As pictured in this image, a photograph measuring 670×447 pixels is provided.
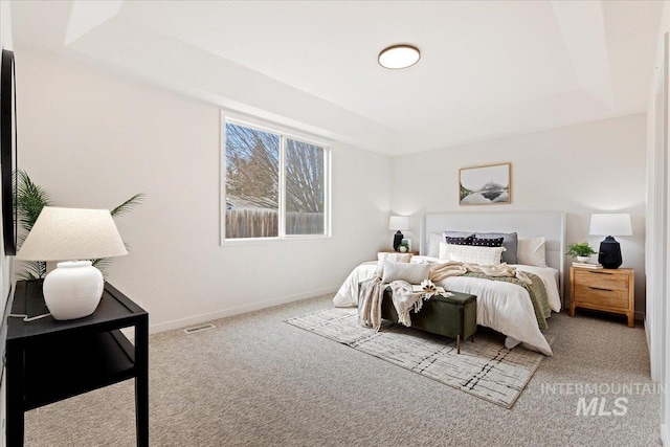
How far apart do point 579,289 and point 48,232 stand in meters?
4.72

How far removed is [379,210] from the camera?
593cm

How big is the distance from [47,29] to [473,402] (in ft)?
12.9

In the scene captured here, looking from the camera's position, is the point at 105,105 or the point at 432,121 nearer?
the point at 105,105

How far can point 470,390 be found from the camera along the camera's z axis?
83.7 inches

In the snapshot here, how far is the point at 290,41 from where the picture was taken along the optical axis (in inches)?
113

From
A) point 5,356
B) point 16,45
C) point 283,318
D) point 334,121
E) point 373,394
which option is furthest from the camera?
point 334,121

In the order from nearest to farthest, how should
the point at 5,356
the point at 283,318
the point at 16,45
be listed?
the point at 5,356 → the point at 16,45 → the point at 283,318

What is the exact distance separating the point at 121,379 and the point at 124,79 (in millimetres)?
2867

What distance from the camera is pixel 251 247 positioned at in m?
4.06

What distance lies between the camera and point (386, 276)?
3.35 metres

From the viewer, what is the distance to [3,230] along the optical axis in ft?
4.90

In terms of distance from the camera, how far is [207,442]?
1.66m

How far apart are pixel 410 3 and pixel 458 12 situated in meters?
0.38

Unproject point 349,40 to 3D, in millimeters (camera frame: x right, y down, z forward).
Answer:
(124, -1605, 2832)

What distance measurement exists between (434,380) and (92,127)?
3497 mm

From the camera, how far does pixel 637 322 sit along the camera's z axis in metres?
3.56

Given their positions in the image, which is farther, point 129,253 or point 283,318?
point 283,318

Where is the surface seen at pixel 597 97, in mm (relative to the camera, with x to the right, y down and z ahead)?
(2983, -1429, 3678)

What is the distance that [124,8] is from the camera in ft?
8.18

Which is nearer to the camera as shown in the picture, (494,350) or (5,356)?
(5,356)

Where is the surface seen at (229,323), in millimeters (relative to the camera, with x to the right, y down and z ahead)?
(-1137, 1086, 3494)

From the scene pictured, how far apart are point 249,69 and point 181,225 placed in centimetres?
181
